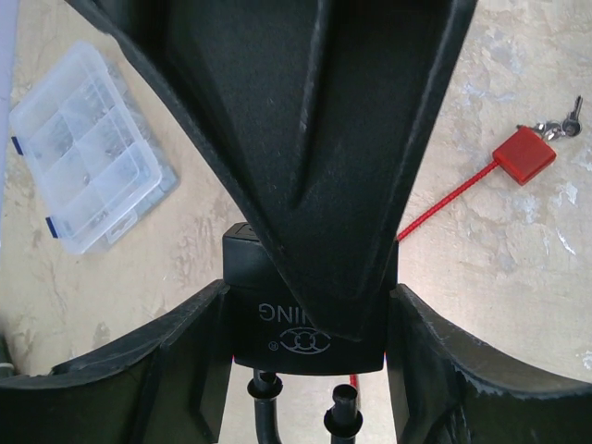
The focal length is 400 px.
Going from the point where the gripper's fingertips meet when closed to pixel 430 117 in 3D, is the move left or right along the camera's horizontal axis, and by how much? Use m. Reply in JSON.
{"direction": "right", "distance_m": 0.019}

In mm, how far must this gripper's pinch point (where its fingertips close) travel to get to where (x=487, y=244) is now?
212

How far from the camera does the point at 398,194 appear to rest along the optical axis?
0.273ft

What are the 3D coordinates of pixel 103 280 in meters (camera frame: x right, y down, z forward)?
(-0.214, 0.066, 0.465)

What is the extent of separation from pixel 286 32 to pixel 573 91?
0.312 m

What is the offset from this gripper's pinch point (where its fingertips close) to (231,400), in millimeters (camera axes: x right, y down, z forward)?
(-66, 143, 233)

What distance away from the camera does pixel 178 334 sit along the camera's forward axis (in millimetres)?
92

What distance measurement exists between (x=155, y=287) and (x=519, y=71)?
1.307 ft

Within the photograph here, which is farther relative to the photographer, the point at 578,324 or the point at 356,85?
the point at 578,324

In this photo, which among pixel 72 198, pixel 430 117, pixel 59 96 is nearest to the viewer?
pixel 430 117

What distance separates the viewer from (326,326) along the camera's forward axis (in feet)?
0.342

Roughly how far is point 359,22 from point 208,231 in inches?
14.21

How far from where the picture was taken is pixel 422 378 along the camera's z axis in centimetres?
8.6

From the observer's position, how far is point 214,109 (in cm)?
8.5

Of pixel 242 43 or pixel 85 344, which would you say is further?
pixel 85 344

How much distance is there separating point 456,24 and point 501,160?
26.1cm

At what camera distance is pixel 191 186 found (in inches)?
16.85

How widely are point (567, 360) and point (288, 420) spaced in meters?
0.233

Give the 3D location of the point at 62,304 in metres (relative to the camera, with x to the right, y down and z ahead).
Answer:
(-0.270, 0.096, 0.487)

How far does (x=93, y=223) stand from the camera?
42.5 cm

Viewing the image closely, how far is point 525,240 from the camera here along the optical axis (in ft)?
0.954

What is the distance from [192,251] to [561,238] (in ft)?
1.093

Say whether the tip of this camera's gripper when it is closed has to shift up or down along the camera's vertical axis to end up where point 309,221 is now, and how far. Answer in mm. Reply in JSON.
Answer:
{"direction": "up", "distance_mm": 25}

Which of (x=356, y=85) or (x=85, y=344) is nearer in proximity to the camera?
(x=356, y=85)

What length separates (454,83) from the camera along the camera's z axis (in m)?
0.326

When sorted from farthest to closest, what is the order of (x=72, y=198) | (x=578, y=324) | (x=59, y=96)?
(x=59, y=96) → (x=72, y=198) → (x=578, y=324)

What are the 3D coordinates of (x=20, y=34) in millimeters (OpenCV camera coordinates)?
(-373, -255, 576)
